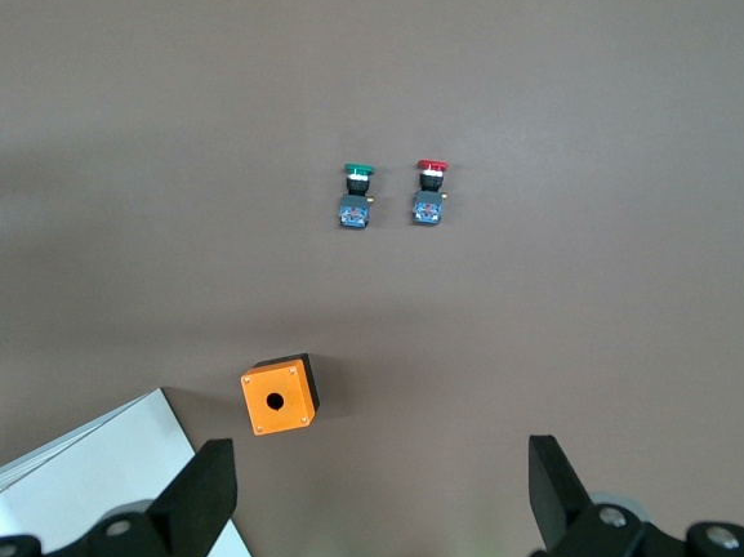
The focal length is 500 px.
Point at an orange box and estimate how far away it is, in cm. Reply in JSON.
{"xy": [279, 387], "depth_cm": 61.4}
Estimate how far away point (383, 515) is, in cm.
69.7
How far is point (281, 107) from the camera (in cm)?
64.2
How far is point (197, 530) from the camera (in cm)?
12.4
